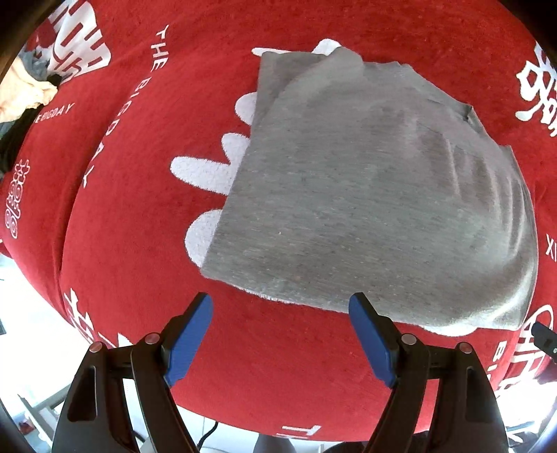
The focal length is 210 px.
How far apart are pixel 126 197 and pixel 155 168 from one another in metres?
0.05

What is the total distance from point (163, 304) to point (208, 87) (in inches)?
9.89

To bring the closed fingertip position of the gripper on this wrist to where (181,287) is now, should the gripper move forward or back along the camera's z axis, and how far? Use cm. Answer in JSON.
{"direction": "forward", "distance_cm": 4.6}

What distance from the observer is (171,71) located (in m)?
0.22

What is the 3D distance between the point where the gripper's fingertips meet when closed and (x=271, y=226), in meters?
0.06

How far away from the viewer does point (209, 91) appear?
205 mm

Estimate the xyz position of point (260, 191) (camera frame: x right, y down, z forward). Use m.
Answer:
(-0.016, -0.037, 0.179)

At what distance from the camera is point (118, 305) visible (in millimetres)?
176

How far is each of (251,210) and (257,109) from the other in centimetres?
11.5

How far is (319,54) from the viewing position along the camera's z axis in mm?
207

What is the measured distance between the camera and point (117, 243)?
0.591 feet

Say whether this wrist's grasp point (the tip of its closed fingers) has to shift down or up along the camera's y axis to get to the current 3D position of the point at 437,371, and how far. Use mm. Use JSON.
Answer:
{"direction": "down", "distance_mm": 20}

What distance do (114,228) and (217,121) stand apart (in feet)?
0.53

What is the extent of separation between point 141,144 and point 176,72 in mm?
136

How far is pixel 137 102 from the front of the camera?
218 mm

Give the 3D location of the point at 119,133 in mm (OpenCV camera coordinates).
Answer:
(-219, -139, 208)

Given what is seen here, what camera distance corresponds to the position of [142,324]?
0.568 feet

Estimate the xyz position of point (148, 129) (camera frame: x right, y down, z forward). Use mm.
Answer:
(-159, -128, 202)

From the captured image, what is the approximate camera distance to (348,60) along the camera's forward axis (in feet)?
0.64

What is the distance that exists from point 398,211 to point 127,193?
0.912ft

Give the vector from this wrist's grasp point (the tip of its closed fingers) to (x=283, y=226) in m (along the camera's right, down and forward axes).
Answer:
(0.004, -0.041, 0.042)

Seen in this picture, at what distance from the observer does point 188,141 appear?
193 mm
